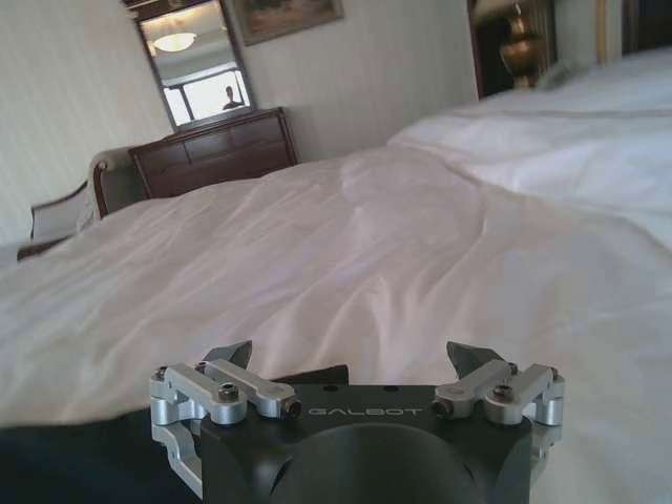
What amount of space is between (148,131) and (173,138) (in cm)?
60.1

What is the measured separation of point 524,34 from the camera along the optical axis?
2.067 meters

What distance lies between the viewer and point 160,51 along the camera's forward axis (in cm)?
315.2

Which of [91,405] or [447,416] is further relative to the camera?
[91,405]

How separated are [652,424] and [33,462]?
16.23 inches

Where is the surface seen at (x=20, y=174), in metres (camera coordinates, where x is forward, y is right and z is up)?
(3.449, -2.635, 0.688)

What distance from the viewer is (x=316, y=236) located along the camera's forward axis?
25.53 inches

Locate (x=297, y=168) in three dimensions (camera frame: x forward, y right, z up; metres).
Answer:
(1.464, -0.120, 0.311)

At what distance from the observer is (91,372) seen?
1.349ft

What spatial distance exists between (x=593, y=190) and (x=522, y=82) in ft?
6.650

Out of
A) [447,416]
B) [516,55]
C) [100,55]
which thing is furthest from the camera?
[100,55]

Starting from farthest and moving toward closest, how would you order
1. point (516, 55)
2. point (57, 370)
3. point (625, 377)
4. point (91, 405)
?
point (516, 55) > point (57, 370) > point (91, 405) > point (625, 377)

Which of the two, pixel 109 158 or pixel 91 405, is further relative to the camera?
pixel 109 158

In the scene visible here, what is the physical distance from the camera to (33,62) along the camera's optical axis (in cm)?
317.2

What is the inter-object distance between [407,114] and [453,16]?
31.68 inches

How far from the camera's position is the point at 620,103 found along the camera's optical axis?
0.577 m

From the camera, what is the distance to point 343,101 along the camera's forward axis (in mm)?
3374

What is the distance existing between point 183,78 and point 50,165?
4.499ft

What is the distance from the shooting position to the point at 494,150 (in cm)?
78.1

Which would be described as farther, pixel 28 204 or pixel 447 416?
pixel 28 204

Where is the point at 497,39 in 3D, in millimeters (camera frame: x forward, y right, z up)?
(3094, 1256, 1645)

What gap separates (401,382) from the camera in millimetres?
295

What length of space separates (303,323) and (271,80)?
3276 millimetres
